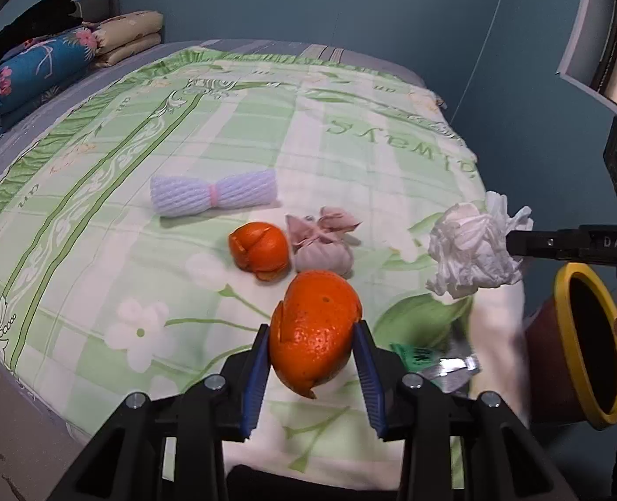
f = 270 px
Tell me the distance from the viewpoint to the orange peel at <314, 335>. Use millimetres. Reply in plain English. The distance from the camera to the orange peel at <314, 335> is 104 mm.
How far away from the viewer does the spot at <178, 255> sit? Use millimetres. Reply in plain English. The spot at <178, 255> is at a depth of 259 mm.
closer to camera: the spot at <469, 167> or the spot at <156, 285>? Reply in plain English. Looking at the spot at <469, 167> and the spot at <156, 285>, the camera sits closer to the spot at <156, 285>.
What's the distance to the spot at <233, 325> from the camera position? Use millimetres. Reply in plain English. The spot at <233, 325> is at a depth of 220 mm.
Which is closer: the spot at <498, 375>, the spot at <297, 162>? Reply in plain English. Of the spot at <498, 375> and the spot at <297, 162>, the shallower in depth is the spot at <498, 375>.
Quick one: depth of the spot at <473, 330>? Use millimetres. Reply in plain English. The image puts the spot at <473, 330> at a depth of 247 mm.
